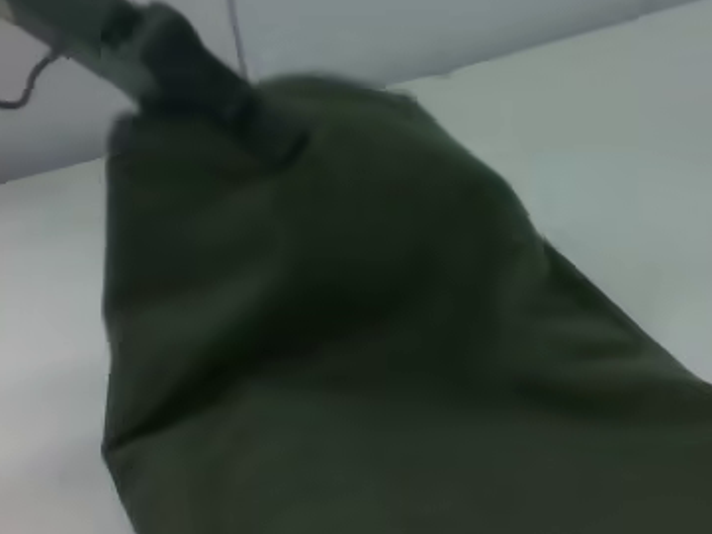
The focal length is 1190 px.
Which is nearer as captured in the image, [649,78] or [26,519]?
[26,519]

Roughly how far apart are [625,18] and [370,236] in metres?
0.626

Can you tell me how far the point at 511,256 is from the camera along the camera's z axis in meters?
0.524

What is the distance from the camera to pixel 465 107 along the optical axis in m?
0.865

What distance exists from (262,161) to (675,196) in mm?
286

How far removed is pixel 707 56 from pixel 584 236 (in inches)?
13.20

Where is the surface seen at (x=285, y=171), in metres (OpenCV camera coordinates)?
(-0.028, -0.039, 0.483)

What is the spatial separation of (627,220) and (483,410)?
208mm

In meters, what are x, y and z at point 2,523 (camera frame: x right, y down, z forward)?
(-0.135, 0.098, 0.477)

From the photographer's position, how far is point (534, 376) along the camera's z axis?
48.8cm

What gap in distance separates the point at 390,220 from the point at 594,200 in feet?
0.703

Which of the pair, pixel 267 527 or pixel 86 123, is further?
pixel 86 123

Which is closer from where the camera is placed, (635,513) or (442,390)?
(635,513)

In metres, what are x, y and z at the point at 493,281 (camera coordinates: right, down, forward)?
(0.060, 0.006, 0.518)

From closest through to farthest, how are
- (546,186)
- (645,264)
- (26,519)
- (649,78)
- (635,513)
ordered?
(635,513), (26,519), (645,264), (546,186), (649,78)

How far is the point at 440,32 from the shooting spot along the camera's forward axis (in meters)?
0.966

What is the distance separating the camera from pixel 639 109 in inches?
31.83

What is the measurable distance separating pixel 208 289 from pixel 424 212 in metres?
0.096

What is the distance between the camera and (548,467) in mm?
442

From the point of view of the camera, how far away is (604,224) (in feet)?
2.114

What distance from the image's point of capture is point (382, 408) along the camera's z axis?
0.490 meters

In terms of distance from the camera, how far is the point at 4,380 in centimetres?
58.4

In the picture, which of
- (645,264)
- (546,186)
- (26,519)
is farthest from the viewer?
(546,186)
